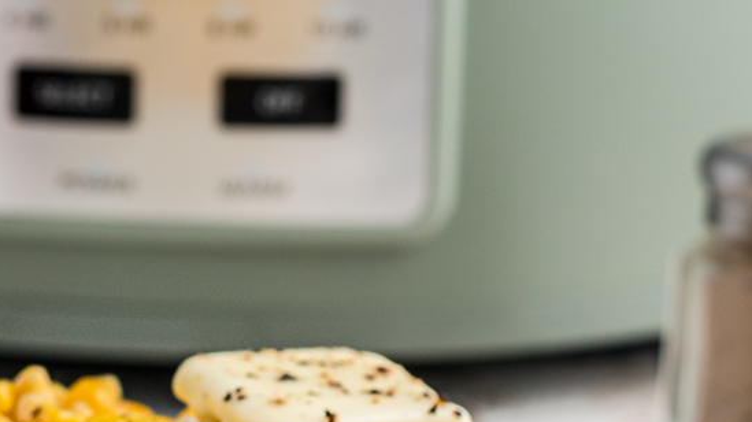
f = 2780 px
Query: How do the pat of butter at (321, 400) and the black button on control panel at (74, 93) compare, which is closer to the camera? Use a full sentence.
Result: The pat of butter at (321, 400) and the black button on control panel at (74, 93) differ in depth, and the closer of them is the pat of butter.
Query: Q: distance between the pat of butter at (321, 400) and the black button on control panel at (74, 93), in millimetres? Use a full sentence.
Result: The distance from the pat of butter at (321, 400) to the black button on control panel at (74, 93) is 186 mm.
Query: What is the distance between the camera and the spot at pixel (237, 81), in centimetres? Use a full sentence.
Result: In this image, the depth of the spot at pixel (237, 81) is roughly 58.1 cm.
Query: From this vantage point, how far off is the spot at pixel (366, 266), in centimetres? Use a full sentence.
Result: The range from the camera to the spot at pixel (366, 266) is 60.0 cm.
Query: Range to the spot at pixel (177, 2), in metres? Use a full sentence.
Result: Measured from the camera, the spot at pixel (177, 2) is 0.572 m away.
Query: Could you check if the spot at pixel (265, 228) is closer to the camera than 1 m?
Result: yes
